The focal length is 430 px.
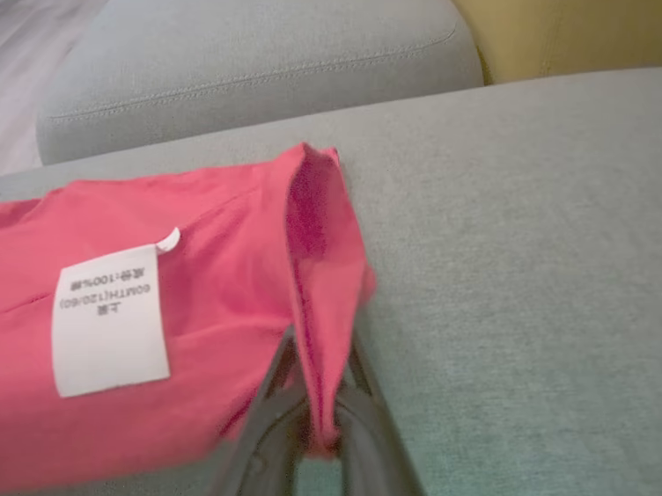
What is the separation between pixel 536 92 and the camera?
0.330 meters

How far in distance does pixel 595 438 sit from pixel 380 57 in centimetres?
45.2

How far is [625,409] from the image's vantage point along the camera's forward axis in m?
0.153

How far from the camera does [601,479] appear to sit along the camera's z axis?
0.138 metres

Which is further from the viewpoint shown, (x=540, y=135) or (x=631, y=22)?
(x=631, y=22)

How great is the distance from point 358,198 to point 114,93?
408 millimetres

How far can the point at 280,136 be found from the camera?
12.97 inches

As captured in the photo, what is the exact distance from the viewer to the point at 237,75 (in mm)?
507

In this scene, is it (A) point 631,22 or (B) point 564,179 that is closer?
(B) point 564,179

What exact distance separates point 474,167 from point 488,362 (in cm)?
13.1

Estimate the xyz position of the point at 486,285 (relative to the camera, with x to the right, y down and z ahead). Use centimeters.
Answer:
(6.9, 1.7, 19.7)

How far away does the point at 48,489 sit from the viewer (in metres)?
0.152

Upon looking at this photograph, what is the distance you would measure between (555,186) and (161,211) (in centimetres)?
21.7

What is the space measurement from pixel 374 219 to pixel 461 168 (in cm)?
6.7

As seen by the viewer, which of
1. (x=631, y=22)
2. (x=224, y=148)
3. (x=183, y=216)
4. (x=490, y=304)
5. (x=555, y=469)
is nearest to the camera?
(x=555, y=469)

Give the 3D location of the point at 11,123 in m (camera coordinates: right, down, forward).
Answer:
(-0.999, -0.391, 1.349)

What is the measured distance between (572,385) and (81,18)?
2.505 metres

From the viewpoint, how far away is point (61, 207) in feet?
0.876

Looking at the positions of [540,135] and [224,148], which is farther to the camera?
[224,148]

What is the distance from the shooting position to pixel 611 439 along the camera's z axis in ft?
0.479

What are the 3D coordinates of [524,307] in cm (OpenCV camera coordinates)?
(8.2, 2.6, 18.6)

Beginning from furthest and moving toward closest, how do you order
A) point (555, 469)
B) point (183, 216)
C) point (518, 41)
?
point (518, 41) → point (183, 216) → point (555, 469)

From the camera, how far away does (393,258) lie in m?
0.214
